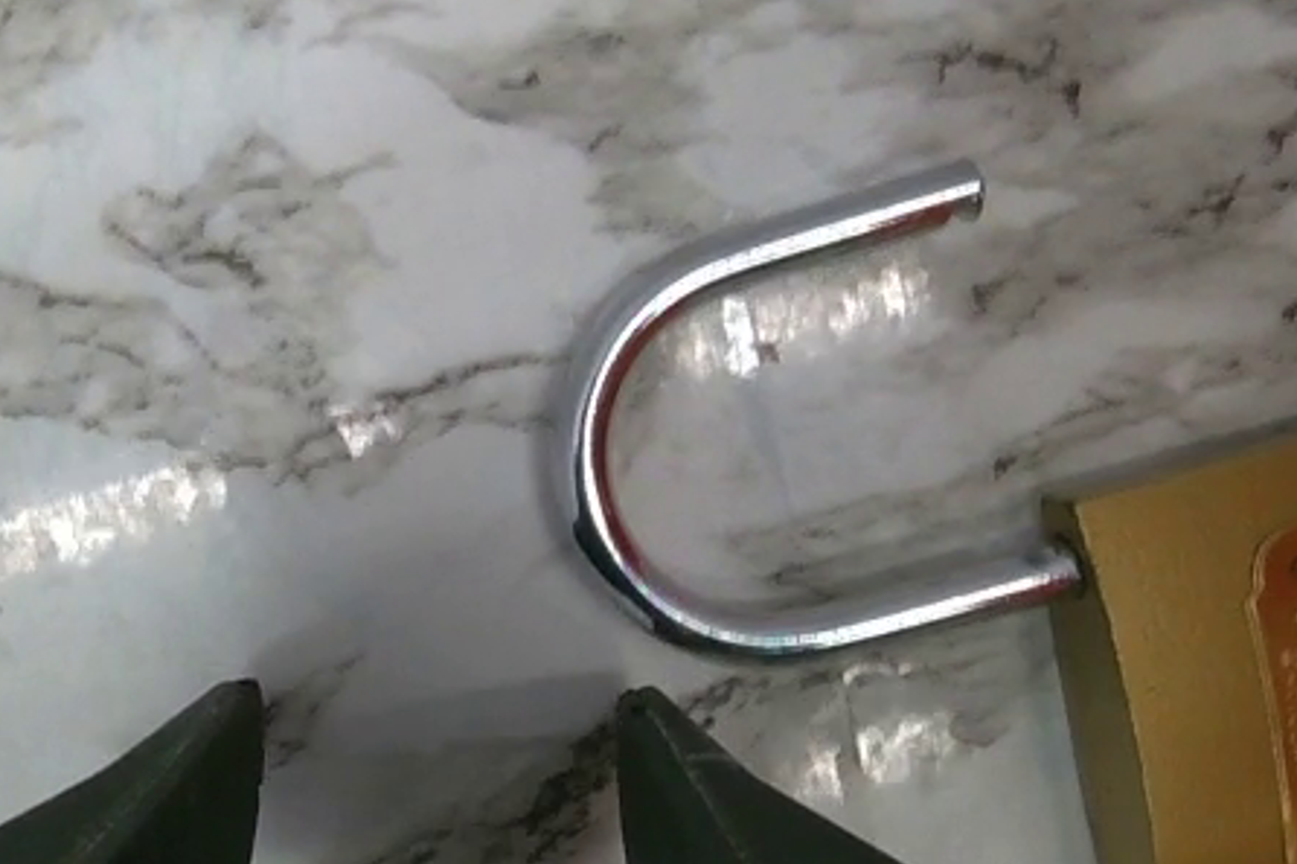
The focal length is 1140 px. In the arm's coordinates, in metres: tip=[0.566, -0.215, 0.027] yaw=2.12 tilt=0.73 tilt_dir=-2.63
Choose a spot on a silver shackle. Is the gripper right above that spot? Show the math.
Silver shackle: pixel (870, 216)
Going straight down, the gripper lands at: (439, 698)
Error right in the picture ≈ 0.053 m
Error up in the picture ≈ 0.061 m
Picture right, in the arm's axes = (cos(yaw), sin(yaw)) = (cos(2.12), sin(2.12)) = (-0.522, 0.853)
Picture up, in the arm's axes = (-sin(yaw), cos(yaw)) = (-0.853, -0.522)
Move = error right * picture right + error up * picture up = 0.053 * (-0.522, 0.853) + 0.061 * (-0.853, -0.522) = (-0.080, 0.013) m
New position = tip + move = (0.566, -0.215) + (-0.080, 0.013) = (0.486, -0.202) m
Distance to move = sqrt((-0.080)^2 + 0.013^2) = 0.081 m
Lined up (within 0.02 m)? 0.081 >= 0.02, so no
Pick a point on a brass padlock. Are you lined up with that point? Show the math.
Brass padlock: pixel (1225, 592)
Going straight down, the gripper lands at: (439, 698)
Error right in the picture ≈ 0.096 m
Error up in the picture ≈ 0.016 m
Picture right, in the arm's axes = (cos(yaw), sin(yaw)) = (cos(2.12), sin(2.12)) = (-0.522, 0.853)
Picture up, in the arm's axes = (-sin(yaw), cos(yaw)) = (-0.853, -0.522)
Move = error right * picture right + error up * picture up = 0.096 * (-0.522, 0.853) + 0.016 * (-0.853, -0.522) = (-0.064, 0.074) m
New position = tip + move = (0.566, -0.215) + (-0.064, 0.074) = (0.502, -0.141) m
Distance to move = sqrt((-0.064)^2 + 0.074^2) = 0.098 m
Lined up (within 0.02 m)? 0.098 >= 0.02, so no
